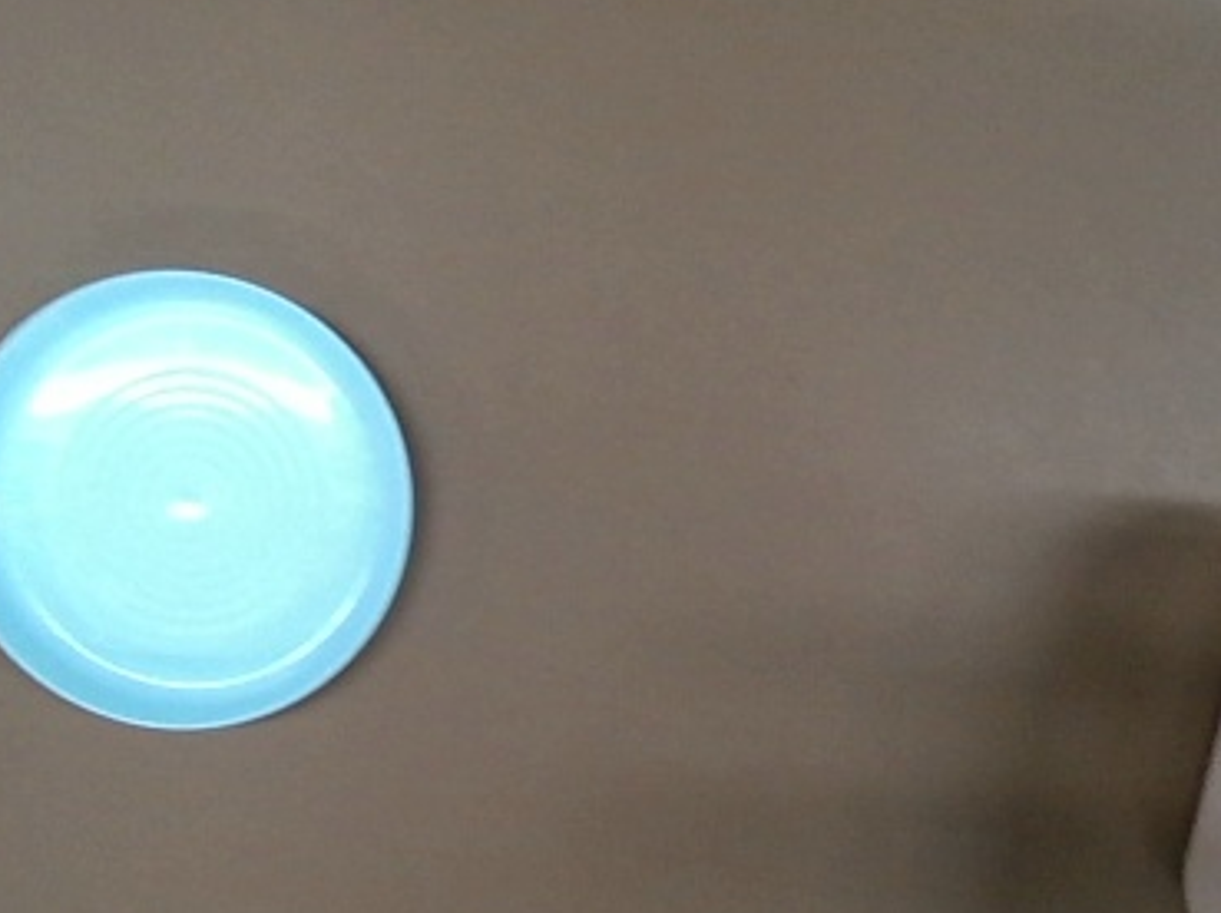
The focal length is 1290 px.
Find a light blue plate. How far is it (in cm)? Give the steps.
Pixel: (173, 468)
Edges: (178, 272), (178, 726)
Apparent size = 726 − 272 = 454 px
True size ≈ 18.6 cm
Depth = focal length × true size / apparent size = 1290 × 18.6 / 454 = 52.9 cm
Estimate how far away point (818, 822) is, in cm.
56.9
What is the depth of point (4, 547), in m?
0.53
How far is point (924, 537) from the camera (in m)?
0.56
